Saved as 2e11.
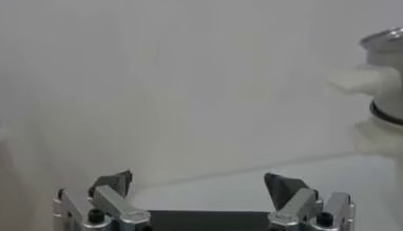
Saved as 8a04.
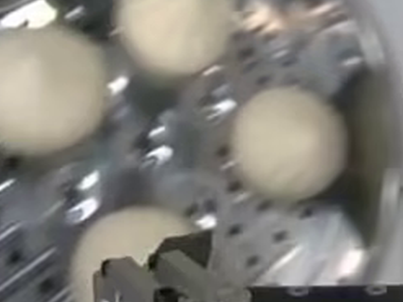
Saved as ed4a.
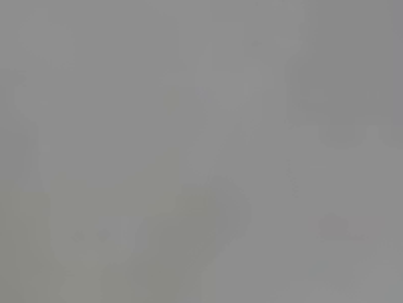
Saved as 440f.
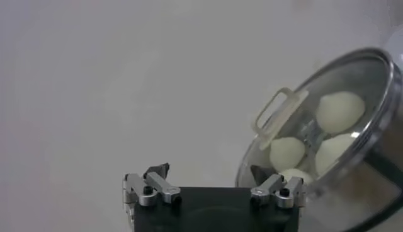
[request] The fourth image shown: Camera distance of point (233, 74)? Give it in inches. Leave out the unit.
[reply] 25.0
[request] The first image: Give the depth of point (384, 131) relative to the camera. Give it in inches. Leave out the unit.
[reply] 13.1
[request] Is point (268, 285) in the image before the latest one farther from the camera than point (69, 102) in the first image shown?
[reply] no
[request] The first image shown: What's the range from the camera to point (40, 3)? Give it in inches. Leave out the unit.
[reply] 28.1
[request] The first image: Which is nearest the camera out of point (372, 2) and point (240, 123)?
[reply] point (372, 2)
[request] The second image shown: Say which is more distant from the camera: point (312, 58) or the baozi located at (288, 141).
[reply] point (312, 58)
